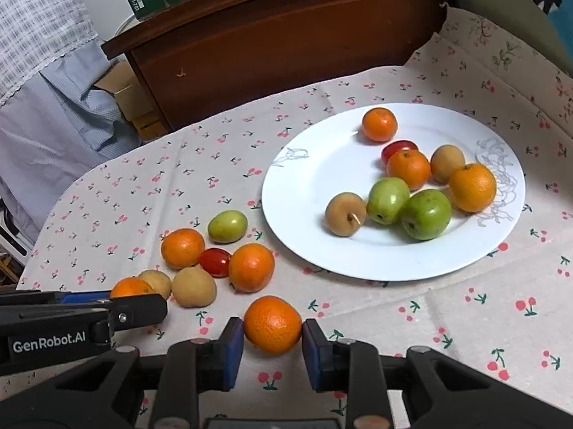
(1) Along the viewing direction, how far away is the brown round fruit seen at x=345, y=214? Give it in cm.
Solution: 21
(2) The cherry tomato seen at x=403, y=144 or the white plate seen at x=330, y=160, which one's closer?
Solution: cherry tomato
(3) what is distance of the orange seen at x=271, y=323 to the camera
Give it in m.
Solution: 0.14
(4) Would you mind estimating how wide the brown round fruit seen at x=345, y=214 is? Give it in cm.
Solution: 3
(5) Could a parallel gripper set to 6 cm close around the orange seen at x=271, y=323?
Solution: Yes
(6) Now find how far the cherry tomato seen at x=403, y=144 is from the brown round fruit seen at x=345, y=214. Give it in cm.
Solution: 9
